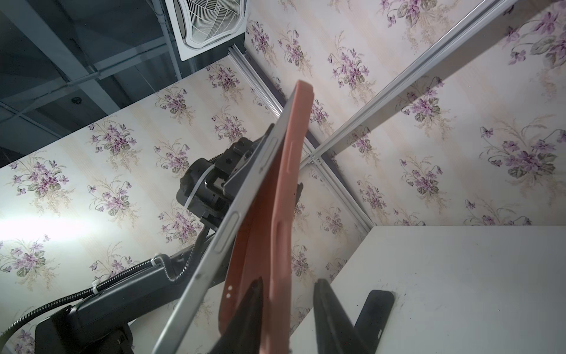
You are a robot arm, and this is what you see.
Report the point-to-point distance between the point at (110, 169) and the point at (488, 181).
1: 1062 mm 2: 1519 mm 3: 2172 mm 4: 3108 mm
Answer: 1: 1062 mm
Report the point-to-point distance between the point at (432, 182) and the point at (119, 37).
1: 3088 mm 2: 652 mm 3: 300 mm 4: 1419 mm
Answer: 1: 3088 mm
Report the point-to-point distance between the point at (263, 332) and the point at (154, 326).
1: 2331 mm 2: 1324 mm 3: 752 mm 4: 427 mm
Answer: 3: 752 mm
Tell me how far into the scene the point at (263, 332) sits, measured from the camera.
1: 130 mm 2: 48 mm 3: 79 mm
Answer: 3: 79 mm
Find the distance between the point at (110, 169) and the camera.
1: 1198 mm 2: 653 mm
Answer: 2: 653 mm
From the camera's point of view, is the point at (432, 182) more than 300 mm away?
1: No 2: Yes
Answer: 2: Yes
Camera-to-point at (119, 37) range?
1: 10453 mm 2: 2149 mm 3: 6170 mm 4: 3642 mm
Answer: 2: 2149 mm
Is the camera more than 400 mm away from the point at (77, 247)?
1: Yes 2: No
Answer: 1: Yes
